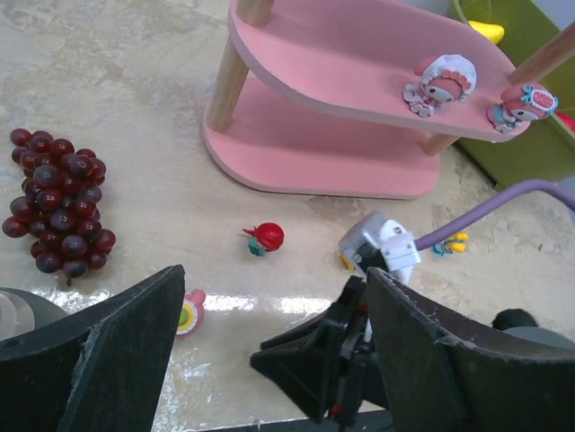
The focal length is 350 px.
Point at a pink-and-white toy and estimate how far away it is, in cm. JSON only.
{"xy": [447, 76], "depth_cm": 30.5}
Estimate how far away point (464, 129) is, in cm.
37.4
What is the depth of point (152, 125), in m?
0.45
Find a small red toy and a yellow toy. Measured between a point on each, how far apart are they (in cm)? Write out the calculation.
Small red toy: at (266, 238), depth ≈ 39.8 cm
Yellow toy: at (494, 31), depth ≈ 69.0 cm
Offset across the image ≈ 58.5 cm
Depth offset = 69.0 - 39.8 = 29.2 cm
Distance = sqrt(offset across the image^2 + depth offset^2) = sqrt(58.5^2 + 29.2^2) = 65.4 cm
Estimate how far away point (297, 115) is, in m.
0.51
